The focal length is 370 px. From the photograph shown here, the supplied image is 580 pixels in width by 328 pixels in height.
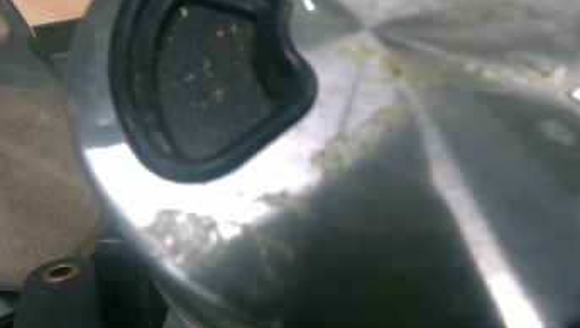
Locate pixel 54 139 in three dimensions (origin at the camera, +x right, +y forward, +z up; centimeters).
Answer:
(-9.2, 13.8, 1.0)

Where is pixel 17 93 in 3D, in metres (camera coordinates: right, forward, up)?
(-0.119, 0.152, 0.031)

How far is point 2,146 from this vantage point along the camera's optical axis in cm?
13.3

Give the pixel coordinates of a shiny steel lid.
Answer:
(428, 190)

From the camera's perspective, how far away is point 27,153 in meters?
0.13

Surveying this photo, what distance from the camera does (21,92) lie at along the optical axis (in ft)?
0.50

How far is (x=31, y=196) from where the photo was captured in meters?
0.12

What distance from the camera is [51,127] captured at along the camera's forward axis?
0.466ft

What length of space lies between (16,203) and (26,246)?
20 millimetres

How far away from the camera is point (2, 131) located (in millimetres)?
137

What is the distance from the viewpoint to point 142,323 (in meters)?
0.07

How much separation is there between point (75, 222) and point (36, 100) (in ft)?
0.23

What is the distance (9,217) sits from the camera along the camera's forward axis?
0.12 m
